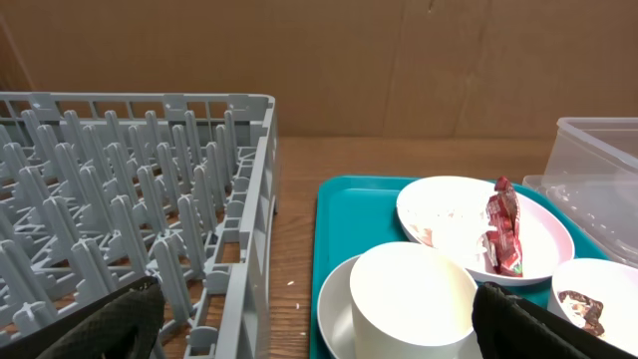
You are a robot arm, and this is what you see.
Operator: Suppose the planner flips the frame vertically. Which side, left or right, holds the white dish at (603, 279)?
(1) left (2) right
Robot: 2
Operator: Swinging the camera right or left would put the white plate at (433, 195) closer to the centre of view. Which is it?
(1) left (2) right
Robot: 2
